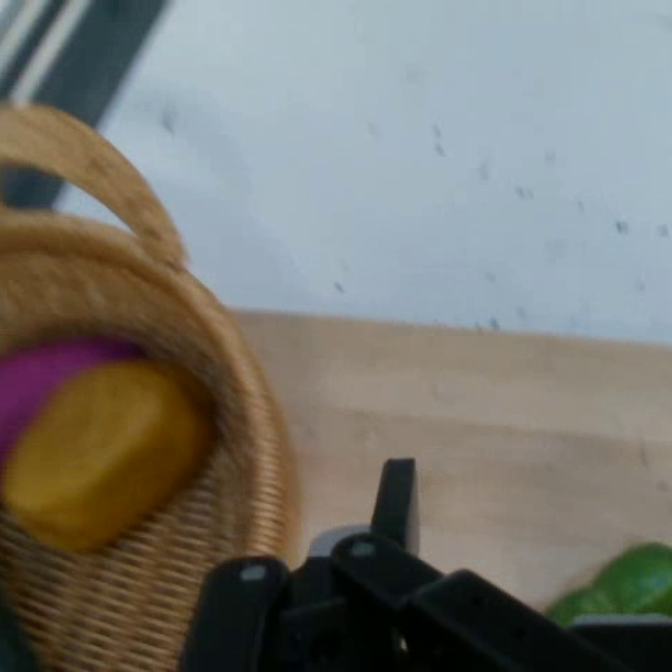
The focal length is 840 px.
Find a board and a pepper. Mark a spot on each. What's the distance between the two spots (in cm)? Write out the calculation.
Board: pixel (556, 420), depth ≈ 37.0 cm
Pepper: pixel (646, 585), depth ≈ 26.3 cm
Difference across the image ≈ 4.2 cm
Depth difference = 37.0 - 26.3 = 10.7 cm
Straight-line distance = √(difference across the image² + depth difference²) = √(4.2² + 10.7²) = 11.5 cm
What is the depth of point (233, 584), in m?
0.118
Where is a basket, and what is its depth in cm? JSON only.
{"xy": [262, 462], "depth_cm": 31.4}
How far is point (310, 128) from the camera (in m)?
0.467
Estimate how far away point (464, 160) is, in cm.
44.1
